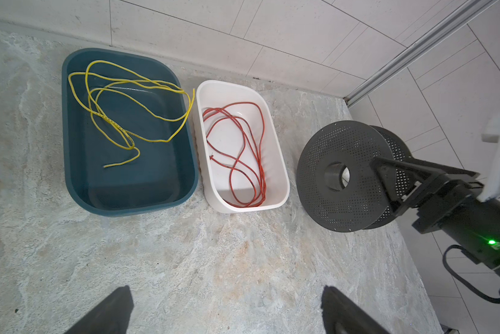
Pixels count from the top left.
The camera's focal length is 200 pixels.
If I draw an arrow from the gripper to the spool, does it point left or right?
right
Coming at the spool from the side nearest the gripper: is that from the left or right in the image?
left
